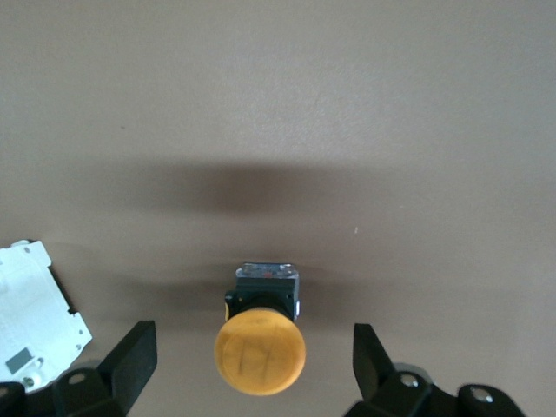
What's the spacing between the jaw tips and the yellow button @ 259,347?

approximately 2.7 centimeters

